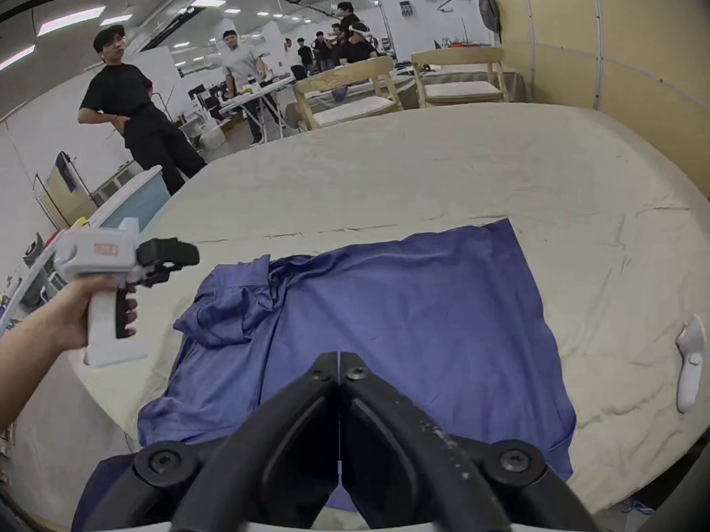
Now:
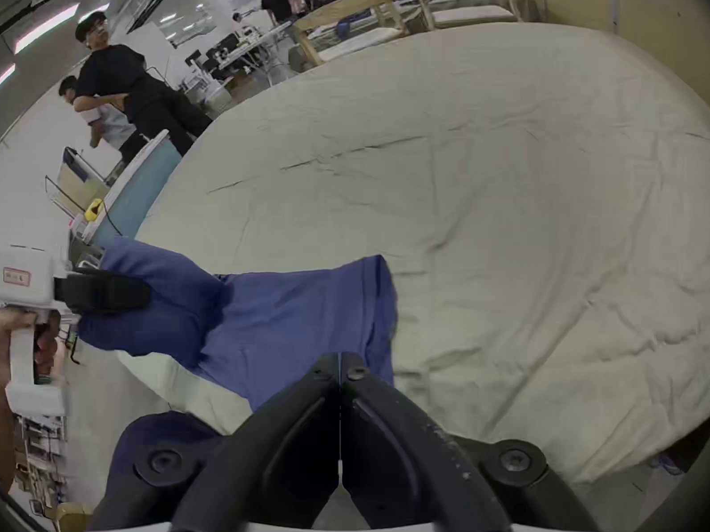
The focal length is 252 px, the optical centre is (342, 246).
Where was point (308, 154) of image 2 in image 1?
[295, 222]
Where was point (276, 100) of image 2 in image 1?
[270, 158]
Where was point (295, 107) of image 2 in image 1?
[287, 170]
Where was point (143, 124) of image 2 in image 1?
[139, 153]
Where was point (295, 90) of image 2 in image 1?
[289, 151]
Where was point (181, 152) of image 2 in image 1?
[171, 191]
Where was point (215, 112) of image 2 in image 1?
[209, 152]
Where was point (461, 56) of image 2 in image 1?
[448, 136]
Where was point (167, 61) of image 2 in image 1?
[171, 90]
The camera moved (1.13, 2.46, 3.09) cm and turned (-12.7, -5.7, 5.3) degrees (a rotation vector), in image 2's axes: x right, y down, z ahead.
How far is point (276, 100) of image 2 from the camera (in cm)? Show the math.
In image 1: (270, 158)
Lens distortion: too large to triangulate
Depth ≈ 79.9 cm
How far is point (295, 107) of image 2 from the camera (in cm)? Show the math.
In image 1: (287, 170)
Lens distortion: too large to triangulate
Depth ≈ 65.8 cm
